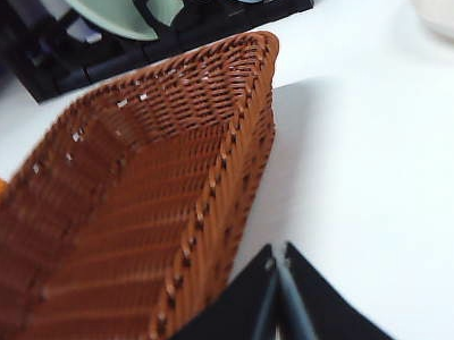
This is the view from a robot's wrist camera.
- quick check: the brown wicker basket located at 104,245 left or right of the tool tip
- Left
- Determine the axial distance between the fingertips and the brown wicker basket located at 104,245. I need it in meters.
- 0.197 m
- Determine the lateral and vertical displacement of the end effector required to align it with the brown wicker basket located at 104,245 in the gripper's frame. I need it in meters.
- 0.118 m left / 0.108 m down
